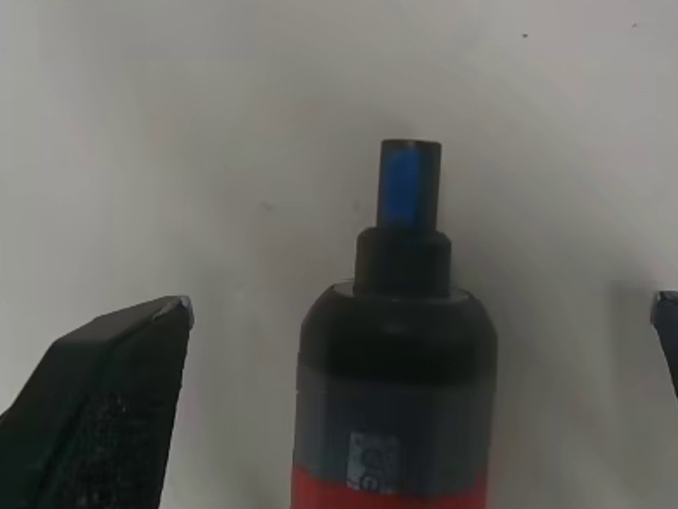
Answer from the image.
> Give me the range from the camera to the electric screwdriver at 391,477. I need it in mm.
That's 93mm.
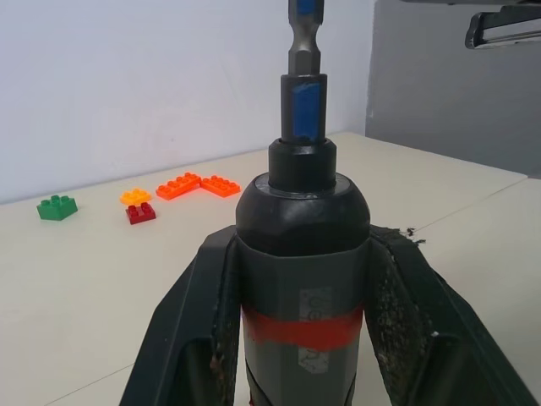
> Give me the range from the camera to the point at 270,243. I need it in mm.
That's 75mm.
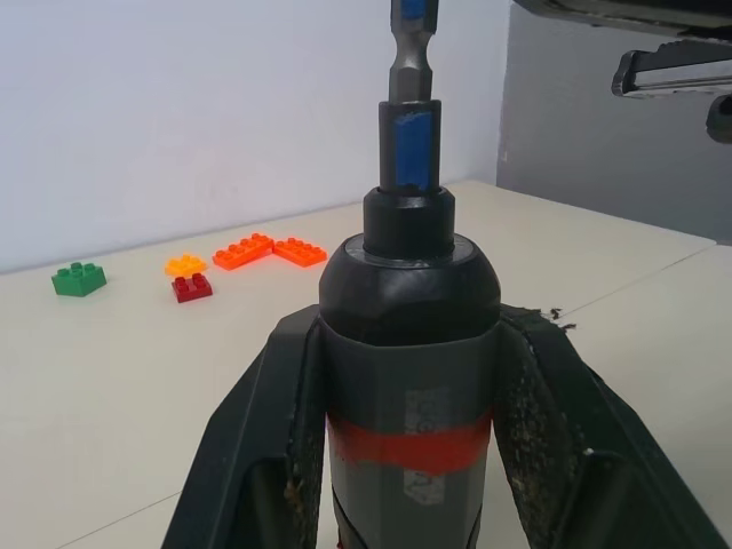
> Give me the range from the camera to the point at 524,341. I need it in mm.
That's 75mm.
